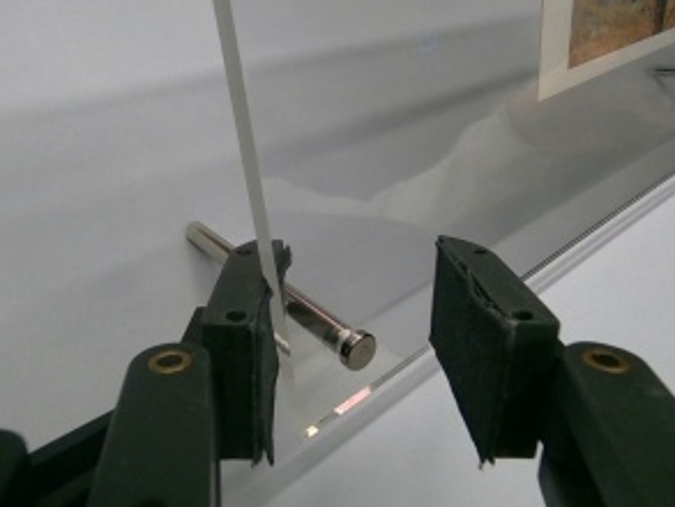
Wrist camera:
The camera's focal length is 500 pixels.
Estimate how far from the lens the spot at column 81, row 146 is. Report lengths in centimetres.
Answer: About 14.3 centimetres.
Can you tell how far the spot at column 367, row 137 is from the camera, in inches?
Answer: About 7.5 inches.
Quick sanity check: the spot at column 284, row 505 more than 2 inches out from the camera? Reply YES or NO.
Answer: YES.
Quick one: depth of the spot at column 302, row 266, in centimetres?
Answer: About 15.7 centimetres.
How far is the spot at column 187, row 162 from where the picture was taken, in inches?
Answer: About 6.0 inches.
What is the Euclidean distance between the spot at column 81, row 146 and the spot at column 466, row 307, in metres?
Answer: About 0.120 metres.
